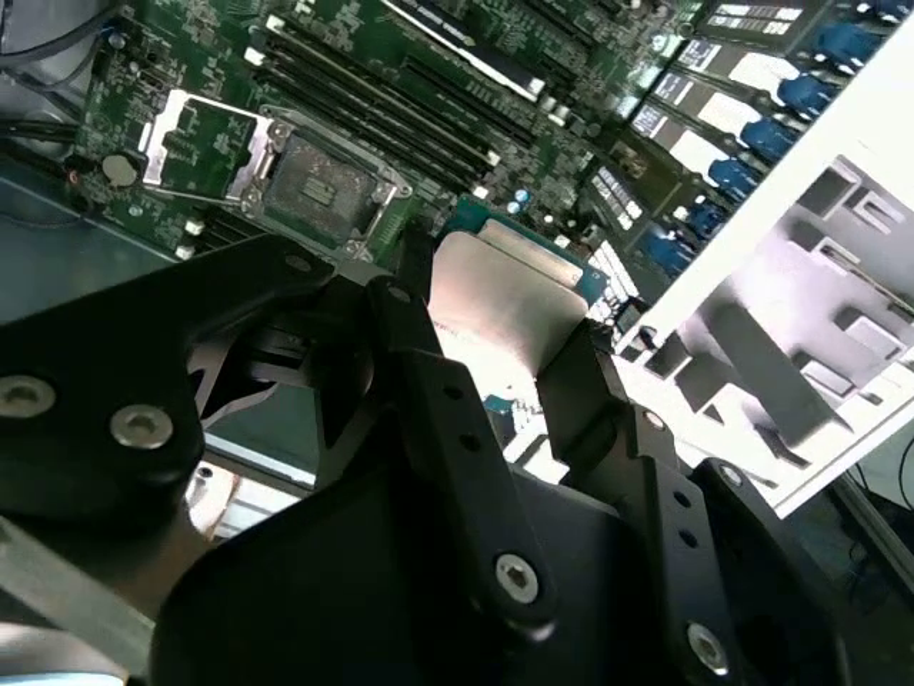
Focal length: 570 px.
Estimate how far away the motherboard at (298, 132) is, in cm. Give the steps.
Physical span ~ 33.2 cm
Opposite edges: (79, 132), (619, 132)
Span in the image = 619 - 79 = 540 px
Depth = focal length * physical span / span in the image = 570 * 33.2 / 540 = 35.0 cm
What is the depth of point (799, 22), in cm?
23.6
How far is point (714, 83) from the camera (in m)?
0.276
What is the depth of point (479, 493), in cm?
7.0
